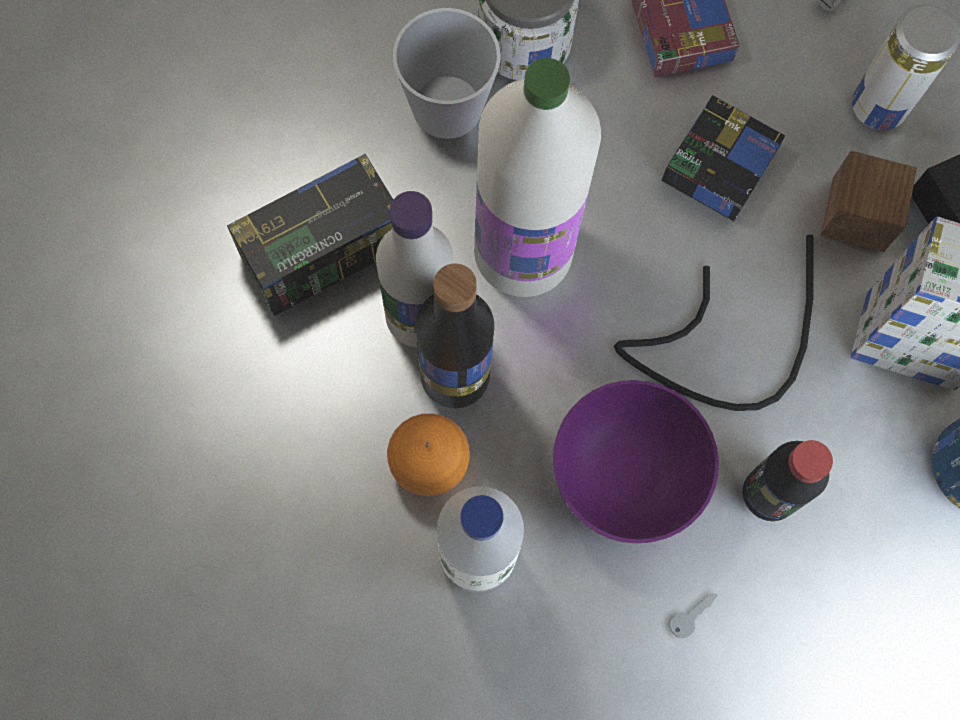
- Is the bottle near (479, 538) nearer than 1.9 m to the camera or not?
- yes
- What's the depth of the cup near (446, 69) in this frame? In meters, please.
- 1.188 m
- Find the depth of the point at (431, 134). In meters, please.
- 1.183 m
- Please tell me the depth of the point at (897, 250) as seen from the camera. In meters, please.
- 1.161 m
- Measure the bottle near (479, 538) to the box near (722, 158), straight line. In meters, please.
- 0.448 m
